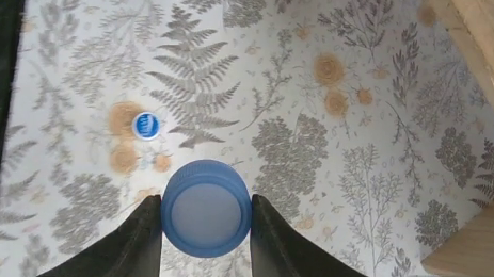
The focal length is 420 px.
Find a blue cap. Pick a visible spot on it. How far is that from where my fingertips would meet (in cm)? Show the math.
Where the fingertips would meet: pixel (207, 205), depth ≈ 14.9 cm
Blue cap: pixel (205, 202), depth ≈ 13.7 cm
Ahead = object depth − fingertip depth = 13.7 − 14.9 = -1.2 cm
Right of the fingertips ≈ -0.1 cm
Down from the fingertips ≈ -0.2 cm
Total distance = √(ahead² + right² + down²) = √((-1.2)² + (-0.1)² + (-0.2)²) = 1.2 cm
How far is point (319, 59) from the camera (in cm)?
48.7
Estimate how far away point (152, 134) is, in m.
0.424
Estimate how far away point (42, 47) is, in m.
0.423
